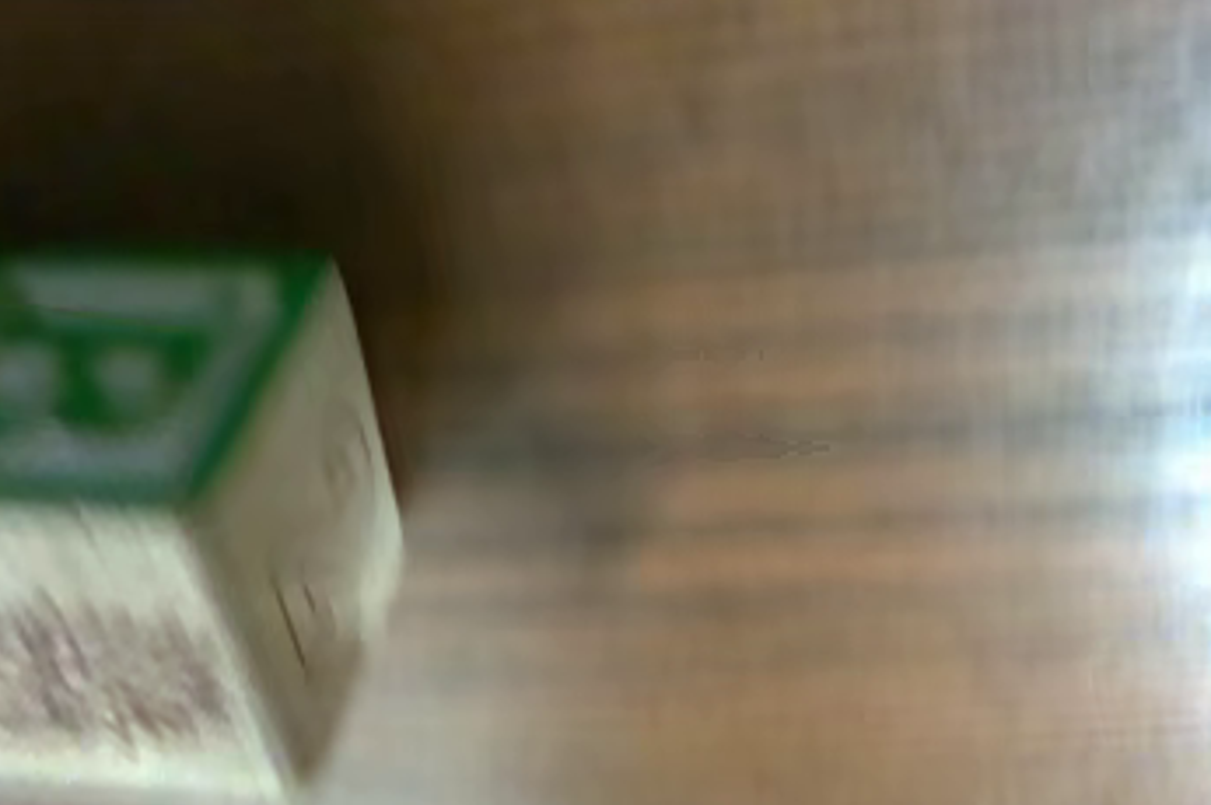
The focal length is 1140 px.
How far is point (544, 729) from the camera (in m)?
0.124
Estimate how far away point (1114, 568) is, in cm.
10.1
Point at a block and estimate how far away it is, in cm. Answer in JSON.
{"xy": [75, 491], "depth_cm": 6.8}
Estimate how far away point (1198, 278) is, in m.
0.082
